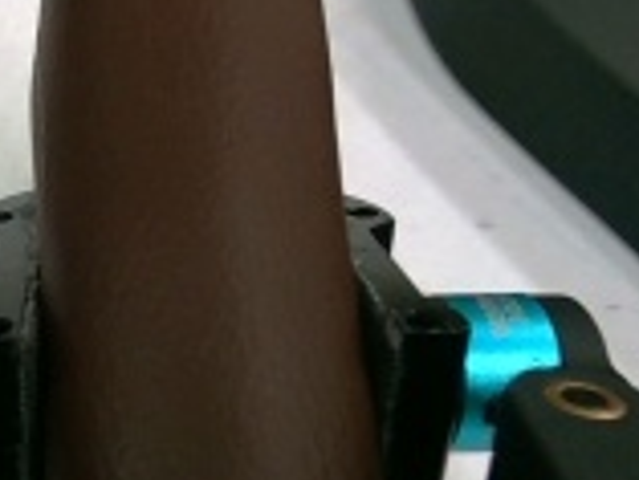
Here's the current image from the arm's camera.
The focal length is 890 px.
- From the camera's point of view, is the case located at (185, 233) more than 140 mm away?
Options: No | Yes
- No
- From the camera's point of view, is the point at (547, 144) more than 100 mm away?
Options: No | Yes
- Yes
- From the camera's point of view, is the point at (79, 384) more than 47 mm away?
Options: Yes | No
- Yes
